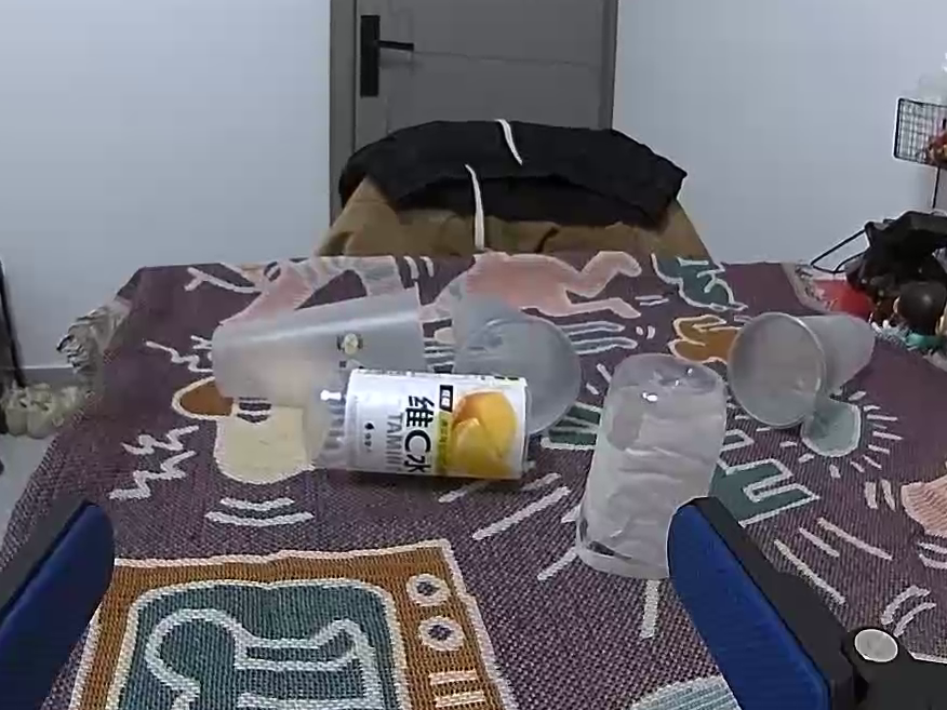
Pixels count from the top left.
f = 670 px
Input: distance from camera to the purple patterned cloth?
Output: 34.1 centimetres
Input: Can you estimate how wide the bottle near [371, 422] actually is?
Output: 5.9 centimetres
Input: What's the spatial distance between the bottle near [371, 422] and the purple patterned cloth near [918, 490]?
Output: 38.5 centimetres
